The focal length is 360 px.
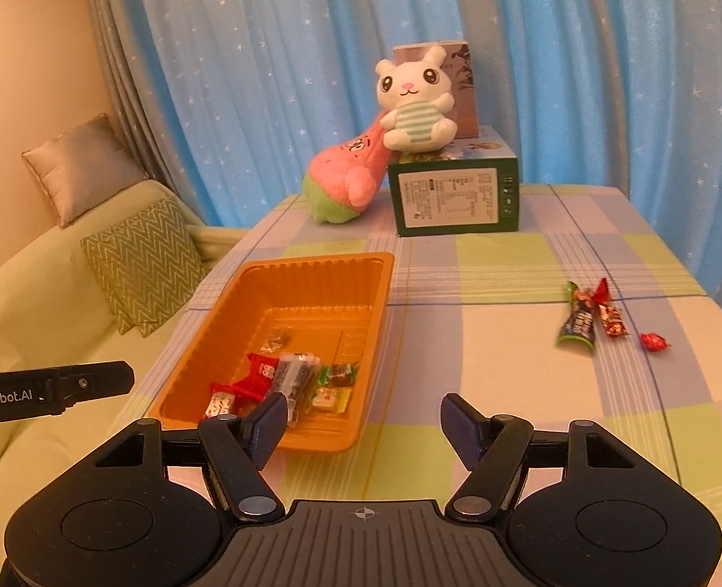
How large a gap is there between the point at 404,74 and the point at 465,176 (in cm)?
19.3

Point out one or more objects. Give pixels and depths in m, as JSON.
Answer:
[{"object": "red packet", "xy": [260, 373], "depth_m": 0.381}, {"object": "green box", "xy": [456, 199], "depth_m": 0.549}, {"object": "dark bar", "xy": [292, 378], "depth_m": 0.370}, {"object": "red twist candy", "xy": [610, 311], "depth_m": 0.357}, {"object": "green bar", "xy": [578, 321], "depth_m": 0.362}, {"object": "pink-green plush", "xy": [351, 177], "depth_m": 0.619}]

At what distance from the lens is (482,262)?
50.7cm

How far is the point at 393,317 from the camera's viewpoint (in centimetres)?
45.2

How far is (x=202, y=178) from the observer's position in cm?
139.9

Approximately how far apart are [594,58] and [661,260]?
45.3 cm

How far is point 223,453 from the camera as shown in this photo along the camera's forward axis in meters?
0.072

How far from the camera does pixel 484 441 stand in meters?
0.090

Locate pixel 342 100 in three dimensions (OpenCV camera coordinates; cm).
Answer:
(-4.9, -51.5, 88.1)

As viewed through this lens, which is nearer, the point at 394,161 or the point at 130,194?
the point at 394,161

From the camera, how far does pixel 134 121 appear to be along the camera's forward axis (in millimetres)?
1229

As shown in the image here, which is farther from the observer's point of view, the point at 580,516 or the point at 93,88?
the point at 93,88

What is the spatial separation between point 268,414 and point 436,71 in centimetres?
57.3

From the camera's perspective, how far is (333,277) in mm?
473

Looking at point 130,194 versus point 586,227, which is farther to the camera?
point 130,194

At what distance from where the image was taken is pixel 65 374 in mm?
132

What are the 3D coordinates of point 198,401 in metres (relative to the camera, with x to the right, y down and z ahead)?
(-0.176, 0.115, 0.356)

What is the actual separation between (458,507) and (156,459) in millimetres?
63
